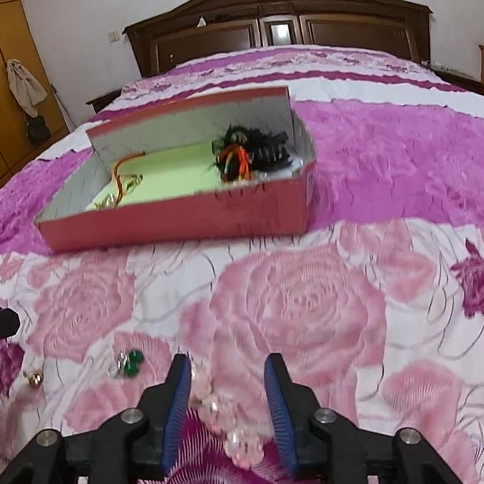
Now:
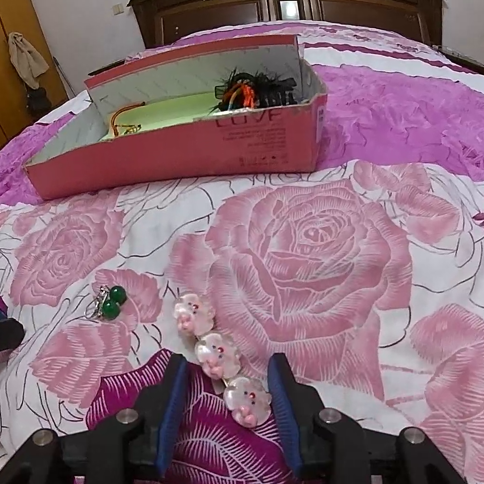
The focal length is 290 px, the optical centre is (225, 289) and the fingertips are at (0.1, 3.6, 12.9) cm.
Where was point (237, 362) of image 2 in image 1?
[235, 417]
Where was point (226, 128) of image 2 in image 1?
[224, 200]
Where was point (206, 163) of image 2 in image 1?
[207, 230]
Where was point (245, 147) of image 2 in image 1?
[241, 215]
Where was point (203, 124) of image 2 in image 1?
[203, 197]
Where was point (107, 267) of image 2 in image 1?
[124, 329]
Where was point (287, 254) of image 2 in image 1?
[279, 320]
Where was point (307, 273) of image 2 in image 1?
[295, 337]
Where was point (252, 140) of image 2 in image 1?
[247, 209]
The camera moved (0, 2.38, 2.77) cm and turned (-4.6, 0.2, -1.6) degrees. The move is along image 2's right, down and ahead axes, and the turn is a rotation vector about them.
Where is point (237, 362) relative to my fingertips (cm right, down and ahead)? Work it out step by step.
In image 1: (235, 417)
Lens distortion: too large to triangulate
Estimated depth ≈ 11.4 cm
Right of the camera = (x - centre x) · depth / focal length = (237 - 225) · 11.4 / 290 = 0.5 cm
Down from the camera = (y - centre y) · depth / focal length = (362 - 289) · 11.4 / 290 = 2.9 cm
Offset = (right, down, depth) - fingertips = (0.5, 2.9, 11.4) - (0.1, 3.6, 12.9) = (0.4, -0.7, -1.5) cm
Is that point where the fingertips would close? maybe
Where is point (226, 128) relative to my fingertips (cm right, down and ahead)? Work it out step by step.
In image 1: (224, 200)
Lens distortion: too large to triangulate
Estimated depth ≈ 16.5 cm
Right of the camera ≈ 0.0 cm
Down from the camera ≈ -10.3 cm
Offset = (right, down, depth) - fingertips = (0.0, -10.3, 16.5) - (0.1, 3.6, 12.9) = (-0.1, -13.9, 3.6) cm
Is that point where the fingertips would close? no
